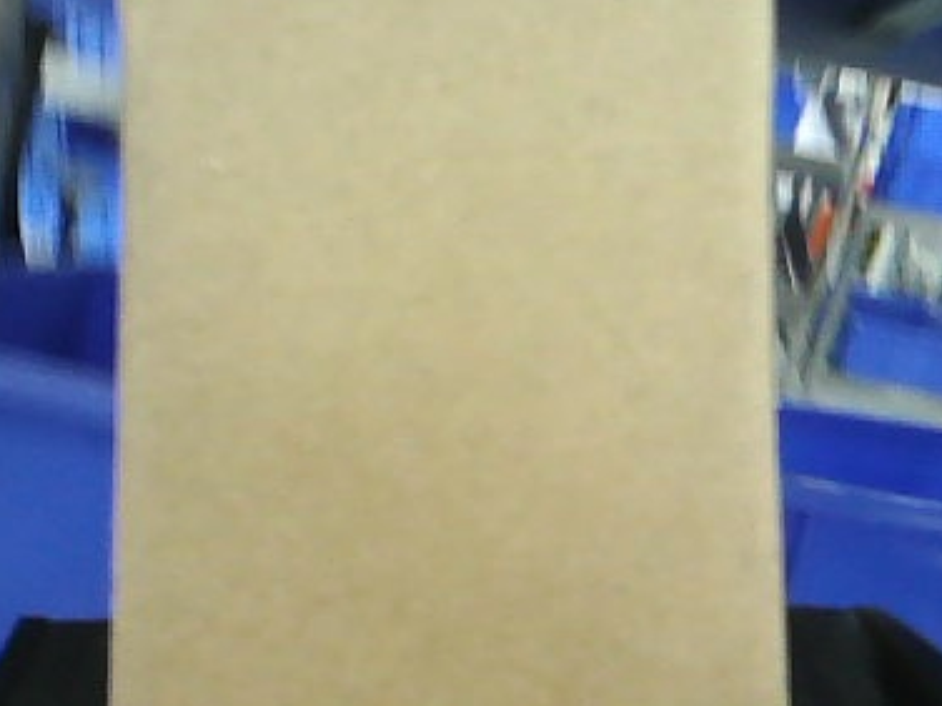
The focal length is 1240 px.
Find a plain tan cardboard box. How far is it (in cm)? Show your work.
Location: (452, 659)
Edge pixels: (124, 398), (770, 398)
Size in the image = 770 - 124 = 646 px
Real size ≈ 4.6 cm
Depth = focal length × real size / size in the image = 1240 × 4.6 / 646 = 8.8 cm
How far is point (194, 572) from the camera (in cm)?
8.8
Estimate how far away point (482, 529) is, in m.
0.088
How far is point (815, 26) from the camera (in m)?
1.017
